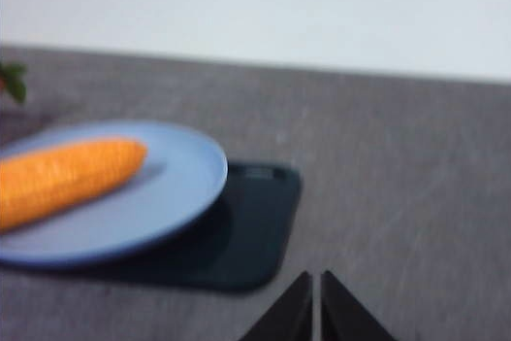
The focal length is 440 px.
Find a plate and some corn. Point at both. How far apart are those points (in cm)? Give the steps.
Plate: pixel (179, 187), depth ≈ 37.8 cm
Corn: pixel (64, 178), depth ≈ 32.6 cm
Difference across the image ≈ 6.9 cm
Depth difference = 37.8 - 32.6 = 5.2 cm
Total distance = √(difference across the image² + depth difference²) = √(6.9² + 5.2²) = 8.6 cm
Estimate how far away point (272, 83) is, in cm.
64.9
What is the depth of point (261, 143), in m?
0.478
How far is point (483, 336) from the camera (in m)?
0.268
